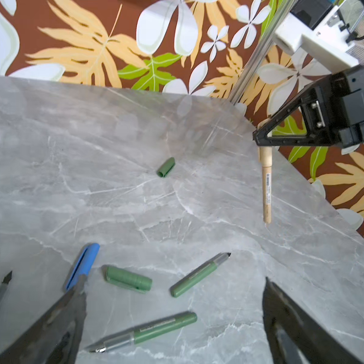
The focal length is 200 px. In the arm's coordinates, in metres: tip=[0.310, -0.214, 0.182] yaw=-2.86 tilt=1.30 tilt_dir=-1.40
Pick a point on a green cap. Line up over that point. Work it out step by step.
Green cap: pixel (128, 279)
Going straight down, the gripper lands at: (110, 360)
Offset right in the picture: about 0.004 m
Offset up in the picture: about 0.069 m
Picture right, in the arm's axes = (cos(yaw), sin(yaw)) = (cos(-2.86), sin(-2.86)) = (-0.961, -0.278)
Picture up, in the arm's axes = (-sin(yaw), cos(yaw)) = (0.278, -0.961)
Move = offset right * picture right + offset up * picture up = 0.004 * (-0.961, -0.278) + 0.069 * (0.278, -0.961) = (0.015, -0.067) m
Goal = tip + move = (0.310, -0.214) + (0.015, -0.067) = (0.325, -0.281) m
Length of the move = sqrt(0.015^2 + (-0.067)^2) = 0.069 m
Lined up already (within 0.02 m)? 0.069 >= 0.02, so no
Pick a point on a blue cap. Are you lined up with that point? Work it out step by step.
Blue cap: pixel (85, 265)
Going straight down, the gripper lands at: (110, 360)
Offset right in the picture: about -0.047 m
Offset up in the picture: about 0.077 m
Picture right, in the arm's axes = (cos(yaw), sin(yaw)) = (cos(-2.86), sin(-2.86)) = (-0.961, -0.278)
Picture up, in the arm's axes = (-sin(yaw), cos(yaw)) = (0.278, -0.961)
Move = offset right * picture right + offset up * picture up = -0.047 * (-0.961, -0.278) + 0.077 * (0.278, -0.961) = (0.067, -0.061) m
Goal = tip + move = (0.310, -0.214) + (0.067, -0.061) = (0.377, -0.275) m
Length of the move = sqrt(0.067^2 + (-0.061)^2) = 0.091 m
Lined up (within 0.02 m)? 0.091 >= 0.02, so no
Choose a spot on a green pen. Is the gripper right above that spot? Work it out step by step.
Green pen: pixel (199, 274)
Going straight down, the gripper lands at: (110, 360)
Offset right in the picture: about 0.102 m
Offset up in the picture: about 0.089 m
Picture right, in the arm's axes = (cos(yaw), sin(yaw)) = (cos(-2.86), sin(-2.86)) = (-0.961, -0.278)
Picture up, in the arm's axes = (-sin(yaw), cos(yaw)) = (0.278, -0.961)
Move = offset right * picture right + offset up * picture up = 0.102 * (-0.961, -0.278) + 0.089 * (0.278, -0.961) = (-0.073, -0.114) m
Goal = tip + move = (0.310, -0.214) + (-0.073, -0.114) = (0.237, -0.328) m
Length of the move = sqrt((-0.073)^2 + (-0.114)^2) = 0.135 m
Lined up (within 0.02 m)? 0.135 >= 0.02, so no
